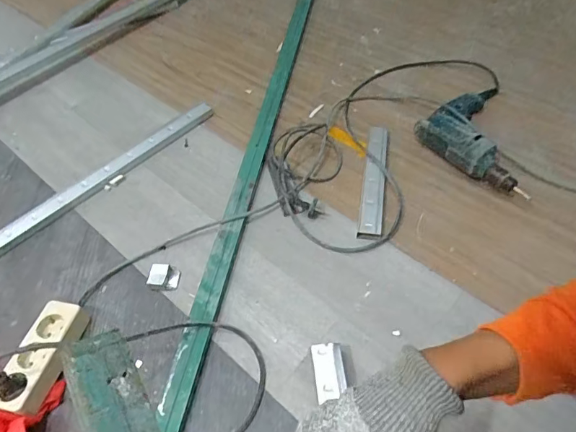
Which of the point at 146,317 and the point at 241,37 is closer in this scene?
the point at 146,317

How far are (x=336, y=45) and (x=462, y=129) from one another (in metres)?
0.437

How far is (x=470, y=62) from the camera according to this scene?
940 millimetres

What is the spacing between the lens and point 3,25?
131.1cm

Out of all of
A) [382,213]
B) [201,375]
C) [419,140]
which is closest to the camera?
[201,375]

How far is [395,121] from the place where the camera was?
2.894ft

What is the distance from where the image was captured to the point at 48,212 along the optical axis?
2.567 feet

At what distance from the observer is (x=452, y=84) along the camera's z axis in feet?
3.116

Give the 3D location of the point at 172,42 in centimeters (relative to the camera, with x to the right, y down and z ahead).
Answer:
(-30.9, -46.3, 113.7)

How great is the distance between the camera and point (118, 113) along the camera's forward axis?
0.997 metres

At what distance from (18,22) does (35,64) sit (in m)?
0.360

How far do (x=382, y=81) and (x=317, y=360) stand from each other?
2.230 feet

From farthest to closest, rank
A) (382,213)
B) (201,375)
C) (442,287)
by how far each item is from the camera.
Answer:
(382,213) > (442,287) > (201,375)

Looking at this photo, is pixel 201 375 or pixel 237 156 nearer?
pixel 201 375

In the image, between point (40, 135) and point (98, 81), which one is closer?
point (40, 135)

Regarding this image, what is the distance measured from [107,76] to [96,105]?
10.6 centimetres

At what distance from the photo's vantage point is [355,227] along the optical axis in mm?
734

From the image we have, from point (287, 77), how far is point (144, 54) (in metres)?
0.408

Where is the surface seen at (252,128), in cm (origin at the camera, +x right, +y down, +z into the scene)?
(-7.8, -18.9, 92.1)

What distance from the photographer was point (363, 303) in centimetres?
65.6

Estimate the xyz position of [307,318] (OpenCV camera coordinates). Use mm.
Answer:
(30, 156, 645)

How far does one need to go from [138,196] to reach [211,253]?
0.219 meters

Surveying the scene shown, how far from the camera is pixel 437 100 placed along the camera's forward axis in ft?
3.069
